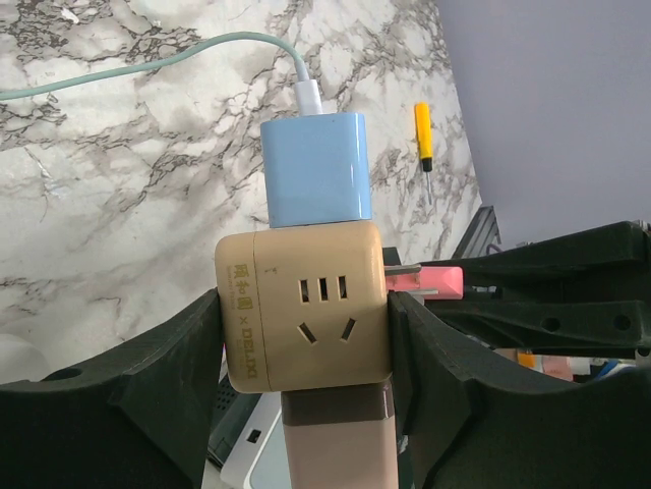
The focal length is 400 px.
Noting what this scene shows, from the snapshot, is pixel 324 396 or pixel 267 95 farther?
pixel 267 95

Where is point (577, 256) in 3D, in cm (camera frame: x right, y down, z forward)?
(13.9, 0.4, 22.1)

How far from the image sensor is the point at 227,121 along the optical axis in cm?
30.1

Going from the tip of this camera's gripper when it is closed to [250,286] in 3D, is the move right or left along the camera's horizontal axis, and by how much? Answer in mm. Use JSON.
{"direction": "left", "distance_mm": 19}

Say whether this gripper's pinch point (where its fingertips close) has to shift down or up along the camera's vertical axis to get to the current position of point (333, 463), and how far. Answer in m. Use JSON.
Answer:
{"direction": "down", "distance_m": 0.063}

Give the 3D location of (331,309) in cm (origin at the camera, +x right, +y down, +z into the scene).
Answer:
(0.1, 2.0, 13.2)

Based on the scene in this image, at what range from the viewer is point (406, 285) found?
23.2cm

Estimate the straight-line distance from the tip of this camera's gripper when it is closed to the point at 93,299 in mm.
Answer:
142

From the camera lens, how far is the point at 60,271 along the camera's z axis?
0.677 ft

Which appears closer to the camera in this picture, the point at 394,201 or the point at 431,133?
the point at 394,201

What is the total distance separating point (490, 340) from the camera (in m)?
0.258

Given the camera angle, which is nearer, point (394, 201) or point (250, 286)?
point (250, 286)

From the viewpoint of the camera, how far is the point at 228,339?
13.6cm

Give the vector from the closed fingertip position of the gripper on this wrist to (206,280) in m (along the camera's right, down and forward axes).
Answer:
(-0.078, 0.003, 0.129)

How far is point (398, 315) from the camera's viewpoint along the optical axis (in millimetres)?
125

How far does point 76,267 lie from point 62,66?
0.356 ft

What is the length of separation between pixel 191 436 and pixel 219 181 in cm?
21.5

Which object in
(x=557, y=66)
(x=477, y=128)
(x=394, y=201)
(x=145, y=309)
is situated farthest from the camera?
(x=477, y=128)

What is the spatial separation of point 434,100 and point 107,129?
0.542 metres

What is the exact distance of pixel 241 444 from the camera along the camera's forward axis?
0.836 ft

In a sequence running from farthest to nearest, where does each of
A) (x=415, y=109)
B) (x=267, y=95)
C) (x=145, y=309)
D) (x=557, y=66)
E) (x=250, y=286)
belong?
(x=557, y=66), (x=415, y=109), (x=267, y=95), (x=145, y=309), (x=250, y=286)

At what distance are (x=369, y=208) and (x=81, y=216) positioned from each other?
164 mm

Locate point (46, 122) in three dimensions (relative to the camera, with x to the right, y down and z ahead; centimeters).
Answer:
(-14.7, -6.6, 20.5)

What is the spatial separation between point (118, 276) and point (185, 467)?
0.522 ft

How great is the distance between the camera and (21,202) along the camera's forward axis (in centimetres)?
19.5

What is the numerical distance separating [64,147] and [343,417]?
198mm

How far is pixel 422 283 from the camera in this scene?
230mm
